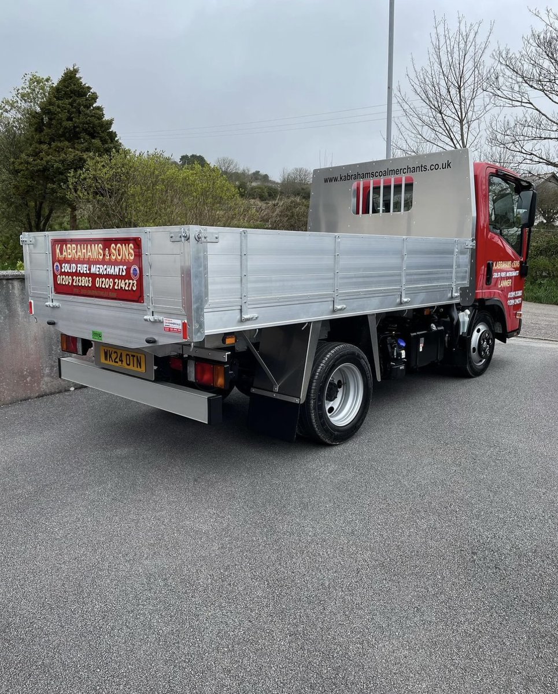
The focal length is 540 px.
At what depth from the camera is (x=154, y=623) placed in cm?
247

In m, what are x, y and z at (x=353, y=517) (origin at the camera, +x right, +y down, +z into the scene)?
(0.48, 1.09, 3.47)

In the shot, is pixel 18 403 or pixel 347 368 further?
pixel 18 403

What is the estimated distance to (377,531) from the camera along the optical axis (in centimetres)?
331

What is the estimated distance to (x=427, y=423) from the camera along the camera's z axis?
5.32 metres

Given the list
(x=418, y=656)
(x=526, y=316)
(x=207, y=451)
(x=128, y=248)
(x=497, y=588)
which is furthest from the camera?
(x=526, y=316)

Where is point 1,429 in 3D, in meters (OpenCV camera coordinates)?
(-2.59, 0.77, 5.04)

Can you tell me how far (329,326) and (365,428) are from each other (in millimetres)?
1145

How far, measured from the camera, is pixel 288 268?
370 cm

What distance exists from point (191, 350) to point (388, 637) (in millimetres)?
2179

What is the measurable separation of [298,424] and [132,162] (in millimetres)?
10994

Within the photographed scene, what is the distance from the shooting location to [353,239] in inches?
165

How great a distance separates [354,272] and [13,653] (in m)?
3.26

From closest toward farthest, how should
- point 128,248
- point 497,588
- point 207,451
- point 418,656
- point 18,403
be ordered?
point 418,656 < point 497,588 < point 128,248 < point 207,451 < point 18,403

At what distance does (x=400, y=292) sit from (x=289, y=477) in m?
2.00

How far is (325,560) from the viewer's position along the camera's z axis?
299cm

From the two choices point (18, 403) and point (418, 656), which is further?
point (18, 403)

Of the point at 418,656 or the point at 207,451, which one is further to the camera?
the point at 207,451

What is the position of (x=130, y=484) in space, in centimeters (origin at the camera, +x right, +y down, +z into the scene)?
(-108, 100, 393)

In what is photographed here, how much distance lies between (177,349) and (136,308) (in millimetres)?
442

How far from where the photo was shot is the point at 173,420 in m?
5.35

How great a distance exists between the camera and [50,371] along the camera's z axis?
6.18m

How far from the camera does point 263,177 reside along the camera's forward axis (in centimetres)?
3806
